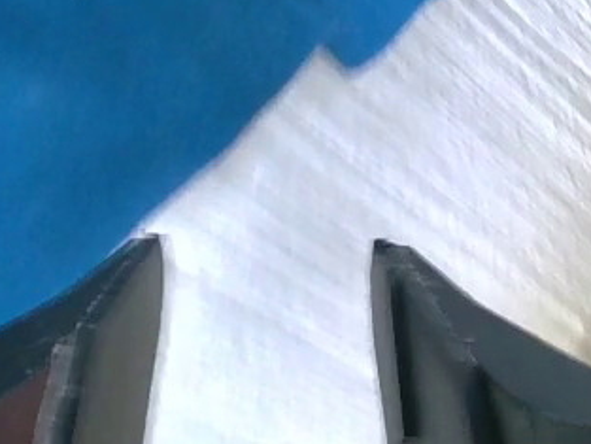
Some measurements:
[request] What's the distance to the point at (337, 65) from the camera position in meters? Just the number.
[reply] 0.205
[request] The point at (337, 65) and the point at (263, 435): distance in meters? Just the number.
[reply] 0.119
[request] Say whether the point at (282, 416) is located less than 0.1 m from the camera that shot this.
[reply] no
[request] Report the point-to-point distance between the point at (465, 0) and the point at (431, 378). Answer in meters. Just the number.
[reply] 0.145
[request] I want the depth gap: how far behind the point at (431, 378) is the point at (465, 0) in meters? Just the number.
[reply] 0.114
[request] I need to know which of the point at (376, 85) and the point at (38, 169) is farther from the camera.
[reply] point at (376, 85)
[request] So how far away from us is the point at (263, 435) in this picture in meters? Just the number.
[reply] 0.241
